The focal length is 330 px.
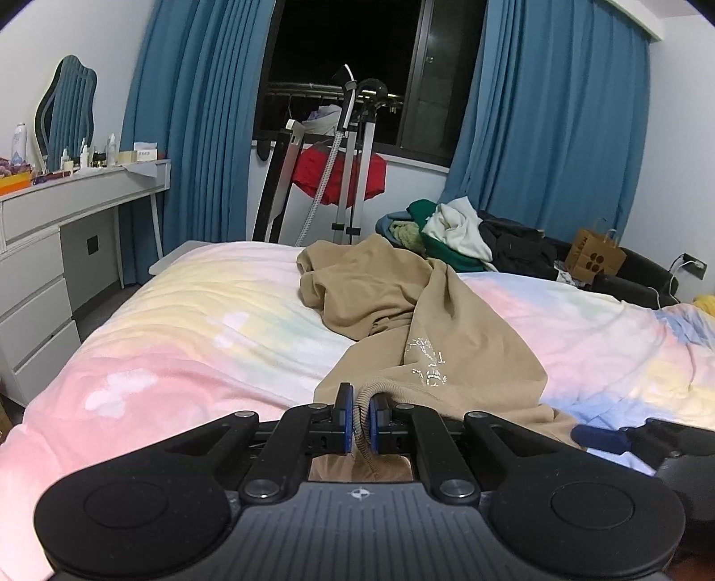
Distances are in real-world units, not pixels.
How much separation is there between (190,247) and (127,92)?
1209 mm

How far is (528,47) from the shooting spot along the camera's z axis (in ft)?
4.096

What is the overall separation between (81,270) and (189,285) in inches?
59.65

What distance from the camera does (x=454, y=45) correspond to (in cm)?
144.7

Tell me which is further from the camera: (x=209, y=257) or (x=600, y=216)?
(x=600, y=216)

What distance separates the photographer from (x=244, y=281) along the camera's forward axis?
46.8 centimetres

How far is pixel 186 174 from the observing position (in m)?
1.565

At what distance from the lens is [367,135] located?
1075 millimetres

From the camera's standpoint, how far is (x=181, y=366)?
29.5cm

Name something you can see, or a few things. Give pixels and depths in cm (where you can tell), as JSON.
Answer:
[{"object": "brown paper bag", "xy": [595, 257], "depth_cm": 156.2}, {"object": "bed", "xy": [188, 322], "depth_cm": 36.8}, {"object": "tan sweatshirt", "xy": [430, 322]}]

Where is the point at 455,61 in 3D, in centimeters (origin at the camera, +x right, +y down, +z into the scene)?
(55.0, -145.7, 150.0)

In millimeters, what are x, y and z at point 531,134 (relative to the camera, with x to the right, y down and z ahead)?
(947, -981, 1501)

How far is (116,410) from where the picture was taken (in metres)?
0.224

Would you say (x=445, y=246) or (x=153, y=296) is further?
(x=445, y=246)

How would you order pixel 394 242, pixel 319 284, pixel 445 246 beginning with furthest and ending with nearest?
pixel 394 242 > pixel 445 246 > pixel 319 284

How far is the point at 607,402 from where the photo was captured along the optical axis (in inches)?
14.52

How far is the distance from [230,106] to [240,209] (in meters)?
0.592

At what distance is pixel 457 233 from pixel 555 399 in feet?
3.263
